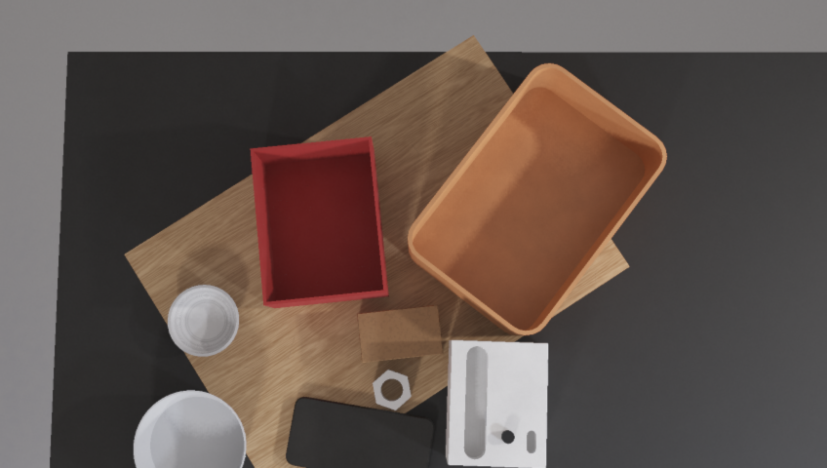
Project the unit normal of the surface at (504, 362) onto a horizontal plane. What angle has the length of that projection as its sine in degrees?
0°
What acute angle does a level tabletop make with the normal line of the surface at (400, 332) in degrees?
90°
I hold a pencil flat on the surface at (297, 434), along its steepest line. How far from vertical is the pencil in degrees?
90°
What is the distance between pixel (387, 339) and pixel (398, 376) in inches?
1.7 inches
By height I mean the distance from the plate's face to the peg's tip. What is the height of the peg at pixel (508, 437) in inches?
0.3 inches
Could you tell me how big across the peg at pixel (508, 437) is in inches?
0.5 inches
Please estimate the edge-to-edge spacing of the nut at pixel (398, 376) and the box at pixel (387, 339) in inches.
0.4 inches
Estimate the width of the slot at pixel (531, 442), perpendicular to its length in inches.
0.4 inches
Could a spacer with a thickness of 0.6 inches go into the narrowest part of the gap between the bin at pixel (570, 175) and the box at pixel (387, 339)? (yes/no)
Yes
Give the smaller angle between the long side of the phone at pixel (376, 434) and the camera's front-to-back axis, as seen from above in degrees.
80°
